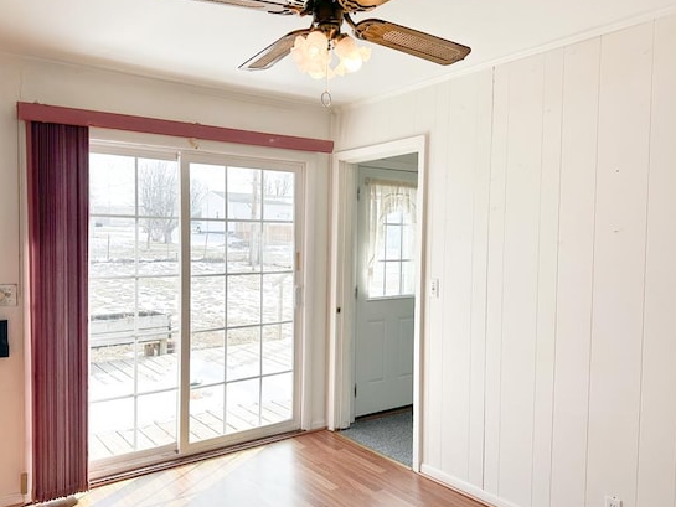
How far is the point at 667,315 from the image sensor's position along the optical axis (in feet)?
7.63

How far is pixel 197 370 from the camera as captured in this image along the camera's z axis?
3.59 metres

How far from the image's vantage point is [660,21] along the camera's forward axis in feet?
7.74

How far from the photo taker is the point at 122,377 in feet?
10.8

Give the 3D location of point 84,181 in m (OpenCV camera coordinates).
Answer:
(-1.37, -0.39, 2.99)

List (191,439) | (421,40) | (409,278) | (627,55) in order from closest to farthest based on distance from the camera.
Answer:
(421,40) → (627,55) → (191,439) → (409,278)

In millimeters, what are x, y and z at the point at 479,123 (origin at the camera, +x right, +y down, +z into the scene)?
(770, -710, 3078)

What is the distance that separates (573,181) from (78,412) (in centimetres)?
283

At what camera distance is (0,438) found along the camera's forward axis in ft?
9.39

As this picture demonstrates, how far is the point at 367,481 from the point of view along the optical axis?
3.25 m

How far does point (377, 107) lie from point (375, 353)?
1898mm

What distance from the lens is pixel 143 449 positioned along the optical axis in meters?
3.39

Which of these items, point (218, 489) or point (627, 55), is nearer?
point (627, 55)

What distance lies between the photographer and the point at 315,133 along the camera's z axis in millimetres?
4032

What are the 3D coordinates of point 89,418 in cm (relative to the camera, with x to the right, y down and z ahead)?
(-144, 96, 319)

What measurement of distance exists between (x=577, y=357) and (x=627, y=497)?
62 centimetres

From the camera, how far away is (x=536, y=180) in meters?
2.81

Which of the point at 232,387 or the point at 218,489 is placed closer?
the point at 218,489

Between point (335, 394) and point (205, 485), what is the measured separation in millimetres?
1240

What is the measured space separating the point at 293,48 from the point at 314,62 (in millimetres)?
102

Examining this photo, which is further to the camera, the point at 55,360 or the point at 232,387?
the point at 232,387

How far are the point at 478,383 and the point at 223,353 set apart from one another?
165 cm

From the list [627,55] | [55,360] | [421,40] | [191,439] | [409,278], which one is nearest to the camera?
[421,40]
